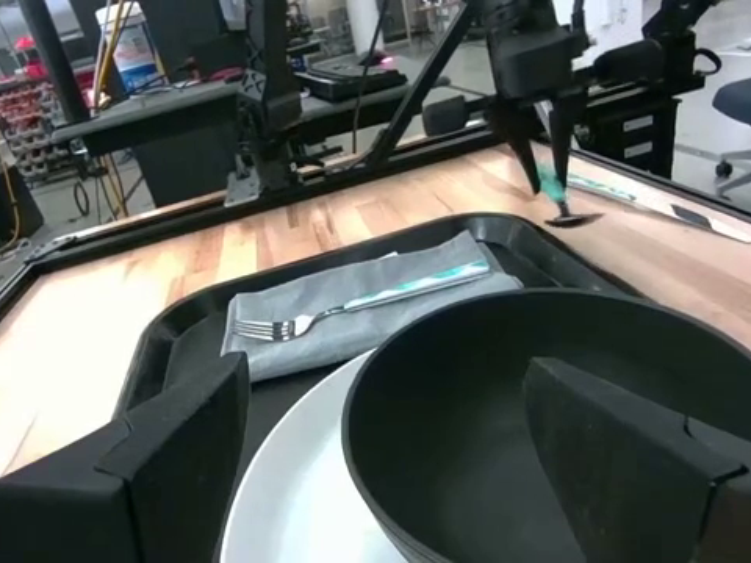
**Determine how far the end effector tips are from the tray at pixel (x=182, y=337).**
383 mm

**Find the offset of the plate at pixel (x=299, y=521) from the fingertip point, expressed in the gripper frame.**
30 mm to the left, then 133 mm down, then 91 mm forward

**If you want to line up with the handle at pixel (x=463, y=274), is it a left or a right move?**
right

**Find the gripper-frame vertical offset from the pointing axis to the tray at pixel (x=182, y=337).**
145 mm down

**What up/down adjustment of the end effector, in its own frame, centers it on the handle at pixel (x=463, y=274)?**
77 mm down

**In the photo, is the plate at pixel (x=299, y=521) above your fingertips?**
no

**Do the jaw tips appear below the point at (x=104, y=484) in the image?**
no

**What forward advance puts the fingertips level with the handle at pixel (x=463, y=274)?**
295 mm

